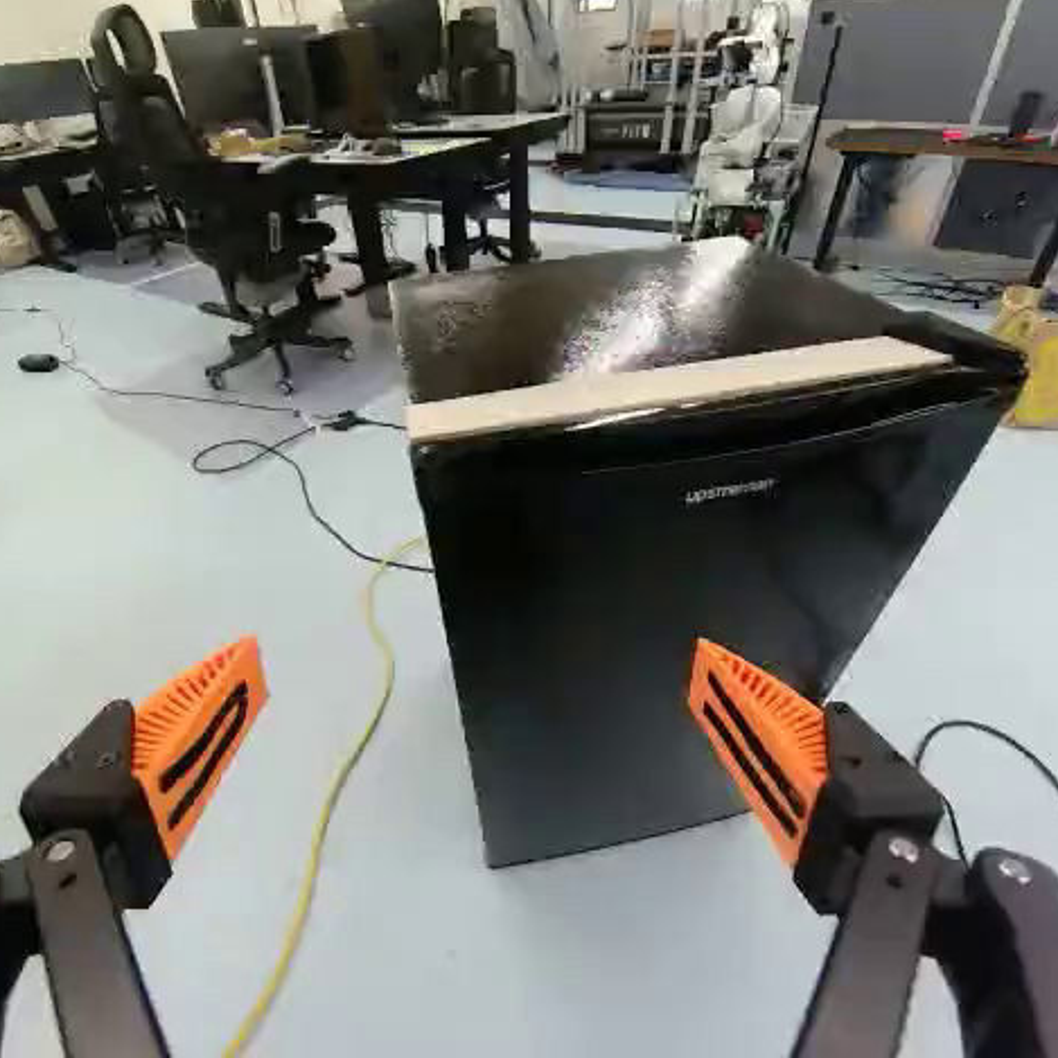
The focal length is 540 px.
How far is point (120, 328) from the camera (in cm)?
308.3
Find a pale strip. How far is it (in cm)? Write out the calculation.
Pixel: (682, 391)
Edges: (406, 422), (938, 352)
Size in the image = √((938 − 406)² + (422 − 352)²) = 537 px
Actual size ≈ 42.6 cm
Distance from the camera = focal length × actual size ÷ size in the image = 540 × 42.6 ÷ 537 = 42.8 cm
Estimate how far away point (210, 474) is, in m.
1.844
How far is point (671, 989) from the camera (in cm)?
74.6
